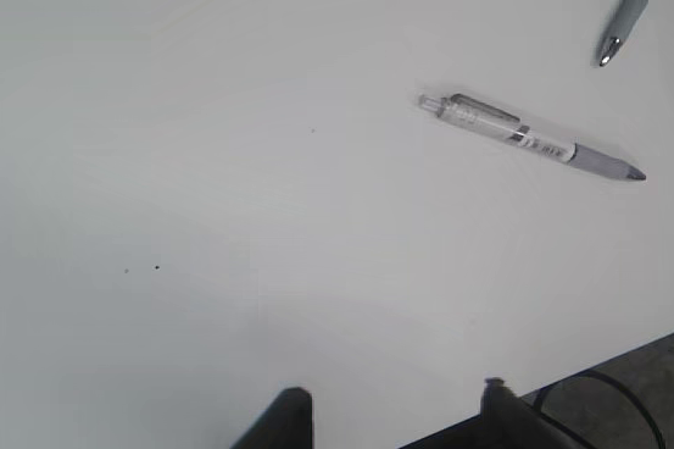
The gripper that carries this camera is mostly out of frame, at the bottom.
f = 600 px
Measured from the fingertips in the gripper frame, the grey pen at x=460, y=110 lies 1 inch to the right, 2 inches up and 9 inches forward.
